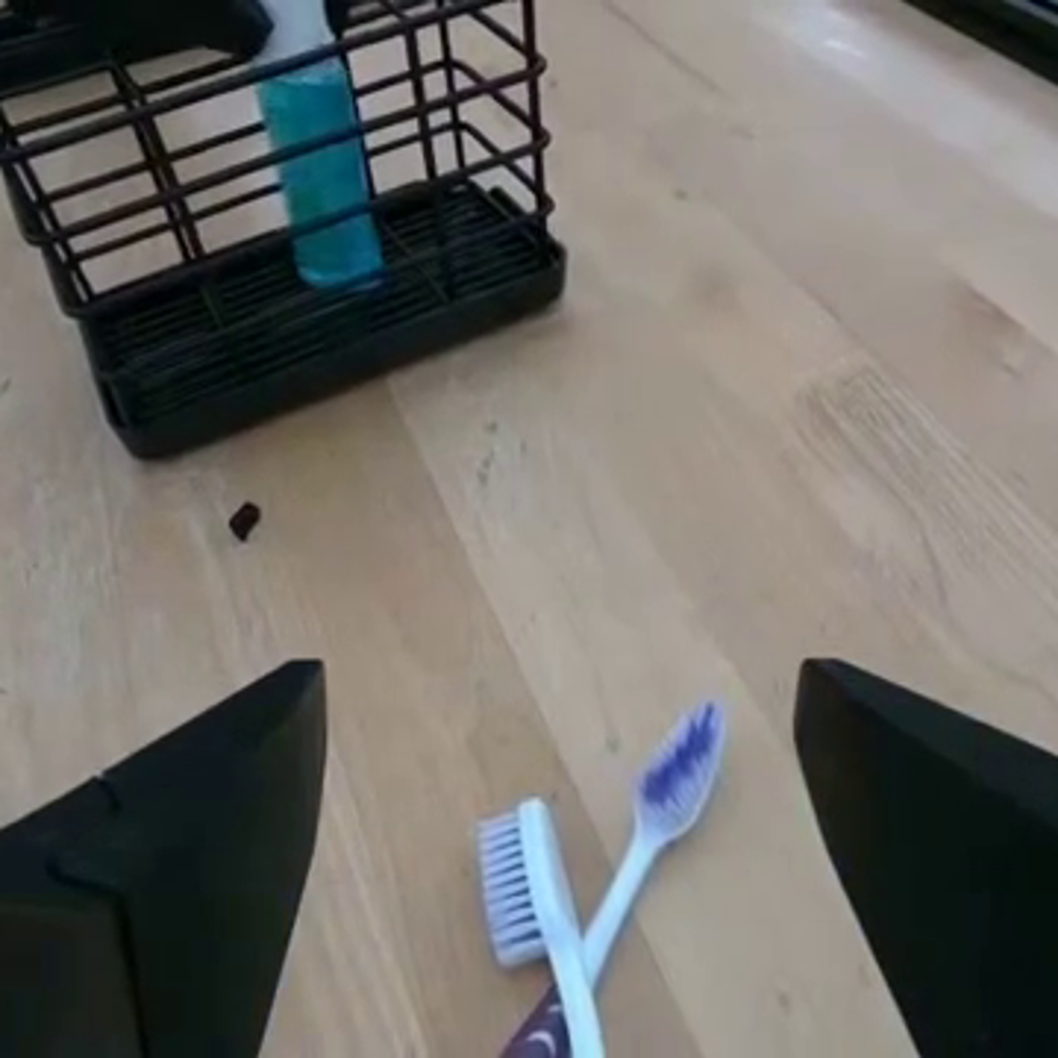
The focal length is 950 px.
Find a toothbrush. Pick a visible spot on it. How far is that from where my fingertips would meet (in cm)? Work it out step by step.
Where the fingertips would meet: pixel (559, 692), depth ≈ 10.9 cm
Toothbrush: pixel (518, 853), depth ≈ 19.6 cm
Forward = object depth − fingertip depth = 19.6 − 10.9 = 8.7 cm
Right of the fingertips ≈ 0.0 cm
Down from the fingertips ≈ 4.9 cm
Total distance = √(forward² + right² + down²) = √(8.7² + 0.0² + 4.9²) = 10.0 cm
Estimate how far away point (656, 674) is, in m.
0.229
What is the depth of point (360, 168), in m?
0.274
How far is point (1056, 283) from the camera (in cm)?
30.6
